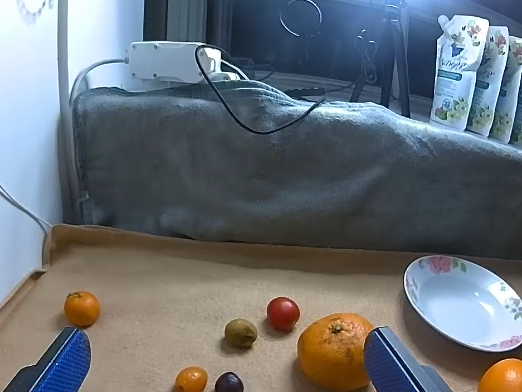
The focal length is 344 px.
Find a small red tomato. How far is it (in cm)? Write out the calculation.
Location: (283, 313)
Opposite edges: (274, 329), (290, 298)
Size in the image = sqrt((290 - 274)^2 + (329 - 298)^2) = 35 px
Physical size: about 3.4 cm
Depth = focal length * physical size / size in the image = 344 * 3.4 / 35 = 33.4 cm
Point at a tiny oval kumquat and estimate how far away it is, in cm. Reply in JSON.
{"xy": [191, 382], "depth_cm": 25.3}
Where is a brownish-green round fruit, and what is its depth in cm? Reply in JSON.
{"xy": [240, 332], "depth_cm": 30.2}
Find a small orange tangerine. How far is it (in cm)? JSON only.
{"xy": [82, 309], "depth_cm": 31.0}
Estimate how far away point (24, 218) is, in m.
0.349
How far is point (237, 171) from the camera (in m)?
0.393
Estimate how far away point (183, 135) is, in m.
0.393
